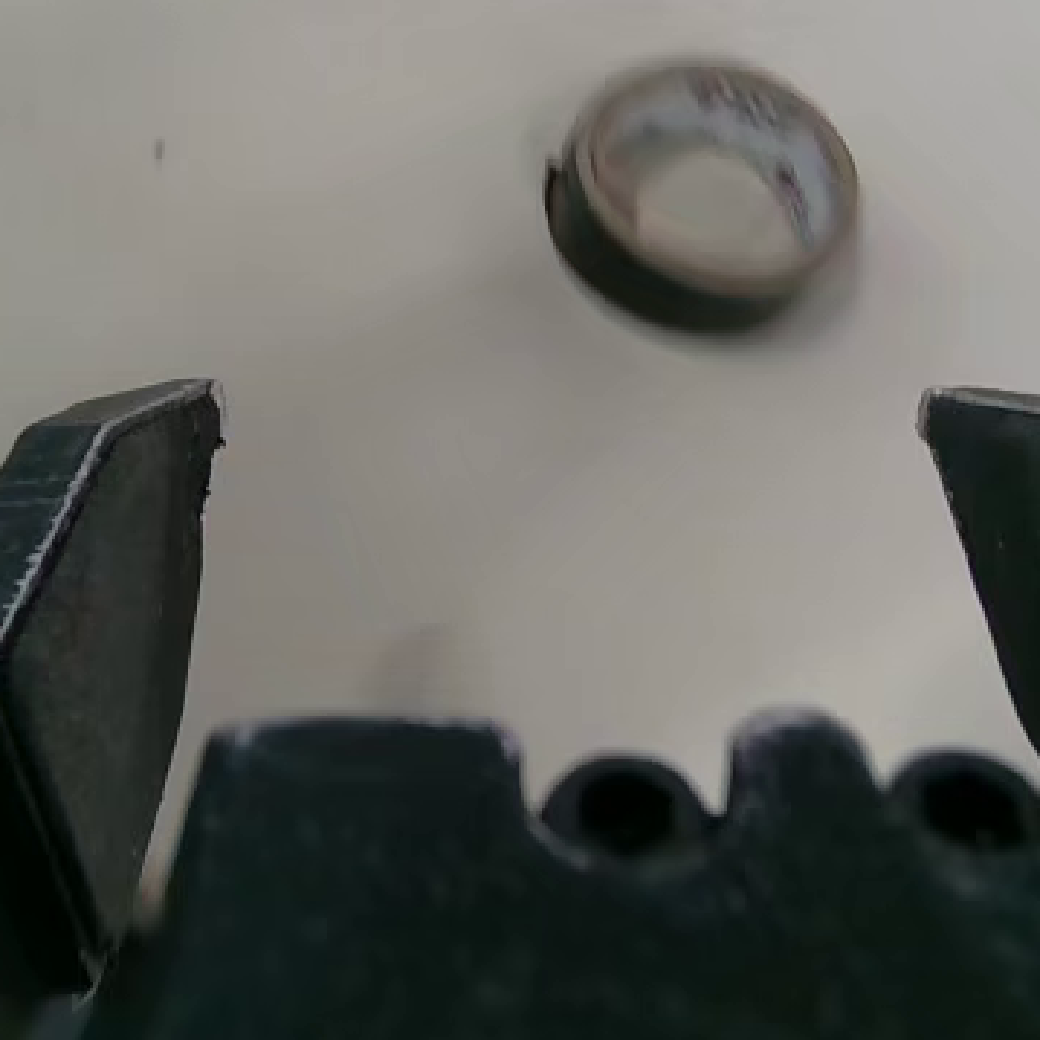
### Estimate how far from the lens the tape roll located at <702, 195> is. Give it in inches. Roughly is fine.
8in

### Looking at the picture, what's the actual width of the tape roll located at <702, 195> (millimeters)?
51mm

